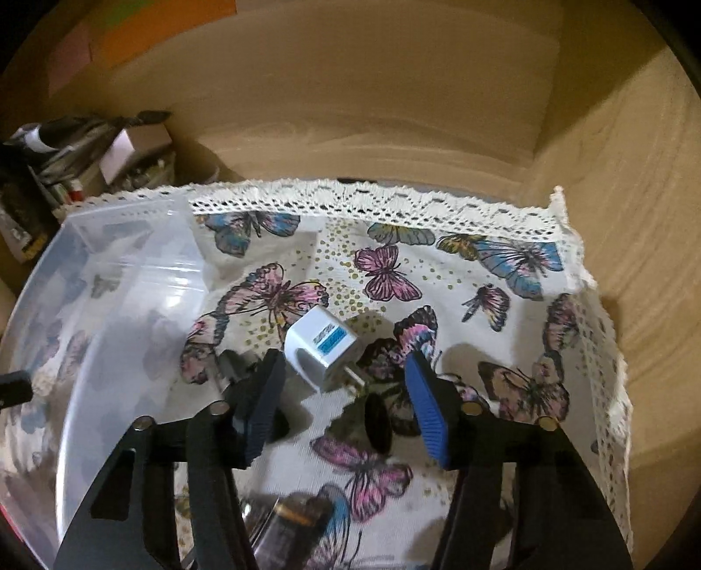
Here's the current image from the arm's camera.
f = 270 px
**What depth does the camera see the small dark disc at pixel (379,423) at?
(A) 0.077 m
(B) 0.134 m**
(B)

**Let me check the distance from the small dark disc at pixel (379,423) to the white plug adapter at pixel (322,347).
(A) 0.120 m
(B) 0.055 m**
(B)

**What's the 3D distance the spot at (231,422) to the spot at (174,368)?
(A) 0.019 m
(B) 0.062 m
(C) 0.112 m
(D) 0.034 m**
(C)

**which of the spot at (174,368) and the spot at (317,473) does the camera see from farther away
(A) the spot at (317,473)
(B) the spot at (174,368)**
(B)

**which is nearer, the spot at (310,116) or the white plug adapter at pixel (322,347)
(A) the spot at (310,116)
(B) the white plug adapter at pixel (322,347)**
(B)

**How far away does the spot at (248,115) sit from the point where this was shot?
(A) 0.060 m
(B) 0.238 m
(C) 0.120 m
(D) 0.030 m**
(B)

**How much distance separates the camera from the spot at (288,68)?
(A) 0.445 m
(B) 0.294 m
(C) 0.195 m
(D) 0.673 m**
(C)

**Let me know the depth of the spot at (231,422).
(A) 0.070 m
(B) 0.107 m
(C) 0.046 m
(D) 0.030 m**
(A)

